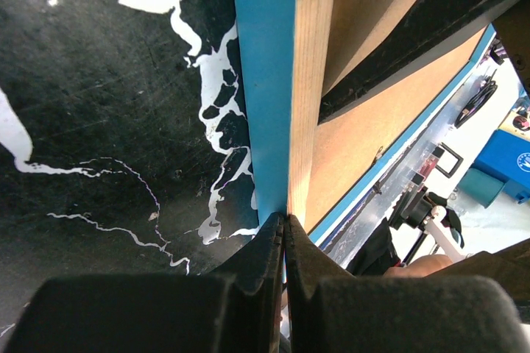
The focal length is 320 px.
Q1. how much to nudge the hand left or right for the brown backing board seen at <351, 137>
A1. Right 4.0 centimeters.

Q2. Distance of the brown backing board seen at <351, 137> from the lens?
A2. Approx. 19.1 centimeters.

